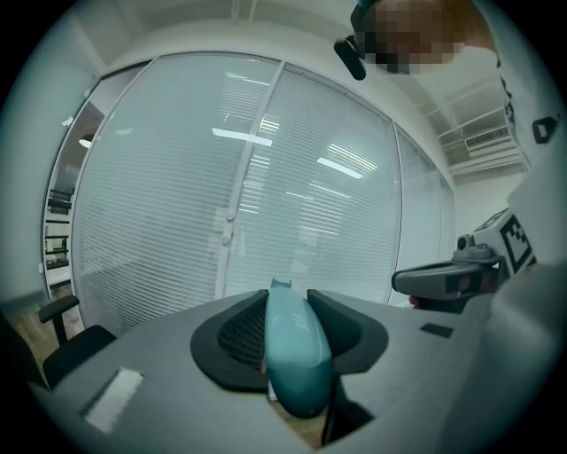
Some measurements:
The camera sees the spot at (311, 143) at a depth of 640 millimeters.
The vector from the spot at (328, 165) to the spot at (197, 134) has a length of 674 millimeters.
Seen from the camera, the spot at (198, 126) lies at a depth of 484 millimeters.
Measured from the camera, the closer of the spot at (268, 277) and the spot at (328, 165) is the spot at (268, 277).
The spot at (197, 134) sits 486 millimeters from the camera.
From the viewpoint of this photo, the spot at (226, 168) is 523 millimeters away.
The distance between the lens and the spot at (226, 285) is 515 millimeters.
